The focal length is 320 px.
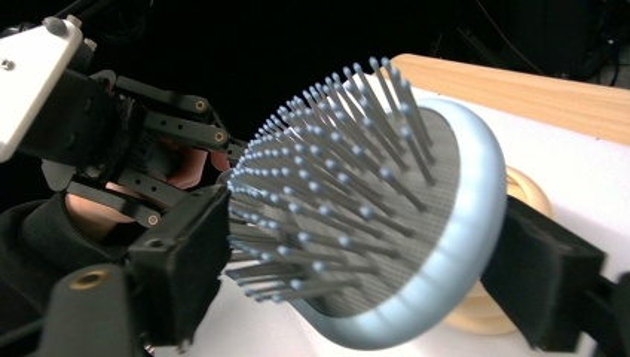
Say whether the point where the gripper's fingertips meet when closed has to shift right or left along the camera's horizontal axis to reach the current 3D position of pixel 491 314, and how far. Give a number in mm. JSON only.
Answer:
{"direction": "right", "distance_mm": 107}

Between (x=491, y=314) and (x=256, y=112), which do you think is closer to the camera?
(x=491, y=314)

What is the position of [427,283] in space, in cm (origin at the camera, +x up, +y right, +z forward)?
(-2.7, 2.9, 8.3)

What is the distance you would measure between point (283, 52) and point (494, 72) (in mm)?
768

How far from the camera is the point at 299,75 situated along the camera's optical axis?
1.150m

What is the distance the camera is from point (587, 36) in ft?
3.635

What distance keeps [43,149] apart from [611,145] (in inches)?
17.03

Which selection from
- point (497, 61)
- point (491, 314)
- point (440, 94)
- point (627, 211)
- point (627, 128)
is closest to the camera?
point (491, 314)

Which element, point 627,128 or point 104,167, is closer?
point 104,167

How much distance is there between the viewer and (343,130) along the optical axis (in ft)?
0.336

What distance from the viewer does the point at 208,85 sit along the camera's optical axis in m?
1.029

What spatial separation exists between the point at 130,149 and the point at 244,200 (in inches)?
4.63

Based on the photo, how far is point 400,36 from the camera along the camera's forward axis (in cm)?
128.3

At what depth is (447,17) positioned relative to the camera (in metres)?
1.293

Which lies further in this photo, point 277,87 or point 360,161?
point 277,87

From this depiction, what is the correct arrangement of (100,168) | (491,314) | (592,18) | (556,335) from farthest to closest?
(592,18)
(491,314)
(100,168)
(556,335)

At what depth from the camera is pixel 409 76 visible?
22.47 inches

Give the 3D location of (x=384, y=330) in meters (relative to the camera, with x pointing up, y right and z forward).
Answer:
(-0.041, 0.019, 0.086)

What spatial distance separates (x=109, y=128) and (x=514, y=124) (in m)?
0.392

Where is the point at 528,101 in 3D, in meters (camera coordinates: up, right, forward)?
(0.097, 0.272, 0.408)

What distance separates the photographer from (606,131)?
33.2cm

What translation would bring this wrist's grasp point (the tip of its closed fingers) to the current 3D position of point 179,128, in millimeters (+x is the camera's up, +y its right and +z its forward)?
(37, -91, 83)

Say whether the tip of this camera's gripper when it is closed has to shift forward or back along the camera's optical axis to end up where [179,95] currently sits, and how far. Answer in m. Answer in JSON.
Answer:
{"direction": "forward", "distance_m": 0.088}

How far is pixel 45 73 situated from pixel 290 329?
28.2 centimetres

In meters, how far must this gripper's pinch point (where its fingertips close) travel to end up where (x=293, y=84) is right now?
1.098

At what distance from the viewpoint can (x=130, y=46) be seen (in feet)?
2.927

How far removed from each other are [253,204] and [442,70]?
0.521m
